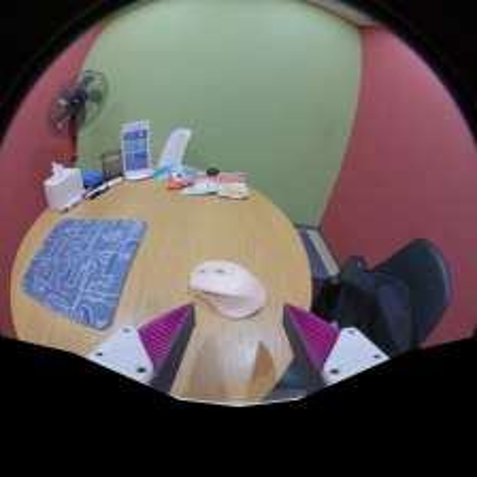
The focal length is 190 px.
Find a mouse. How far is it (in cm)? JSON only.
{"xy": [231, 288], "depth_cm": 23.7}
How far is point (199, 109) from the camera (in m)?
1.03
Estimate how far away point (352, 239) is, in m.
1.27
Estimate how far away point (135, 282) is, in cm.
25.1
